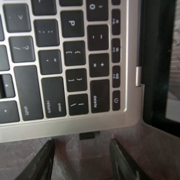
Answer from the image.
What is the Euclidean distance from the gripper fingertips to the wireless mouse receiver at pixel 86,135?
~11 millimeters

